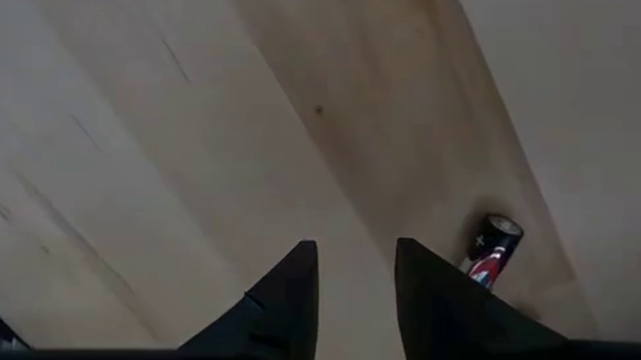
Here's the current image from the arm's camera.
Say which is more distant from the camera: the surface at <160, 274> or the surface at <238, 307>.
Answer: surface at <160, 274>
closest to cam between the surface at <286, 150> and the surface at <54, 243>?
Answer: surface at <286, 150>
How far away does the surface at <298, 48> sit from the point where this was shot, in centimetres?
Answer: 10
Depth to the surface at <331, 322>, please. Use centimetres.
Answer: 14
distance the surface at <160, 274> and the surface at <286, 150>
Use centimetres.
Answer: 7
what depth is the surface at <189, 103> at
Use centimetres.
Answer: 12
Compute the norm of the vector from the surface at <54, 243> to the surface at <189, 103>. Use centimetres.
Answer: 8
